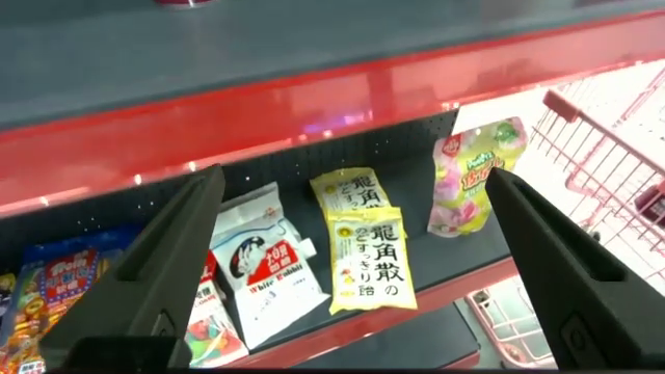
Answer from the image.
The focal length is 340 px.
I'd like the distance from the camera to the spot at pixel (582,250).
90 mm.

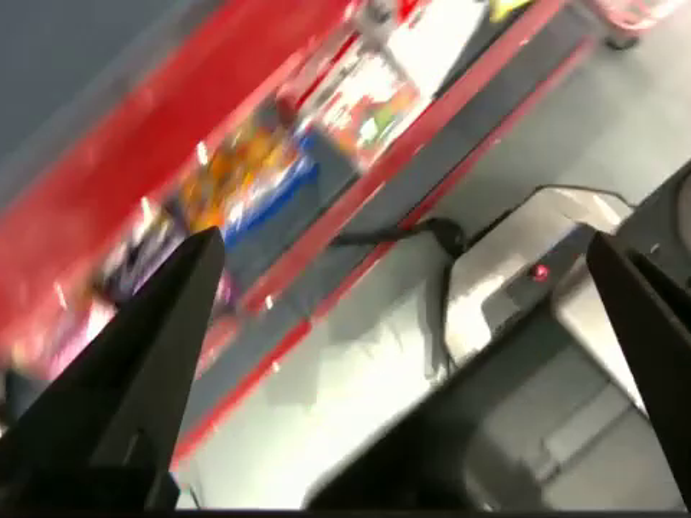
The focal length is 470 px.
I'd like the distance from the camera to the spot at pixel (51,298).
205 mm.

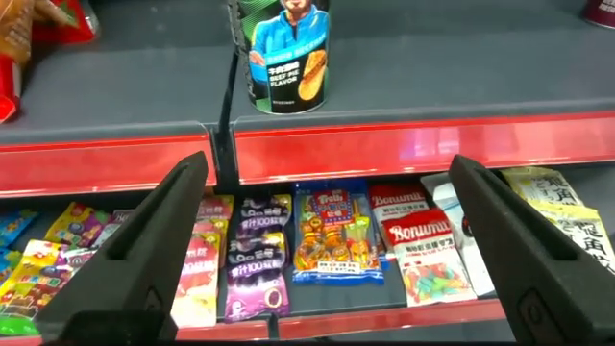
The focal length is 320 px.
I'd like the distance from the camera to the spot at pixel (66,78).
286 mm.

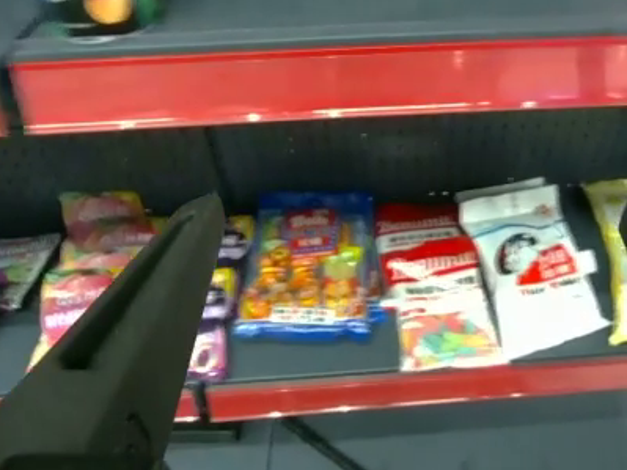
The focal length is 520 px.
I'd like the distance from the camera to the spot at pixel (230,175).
759 mm.

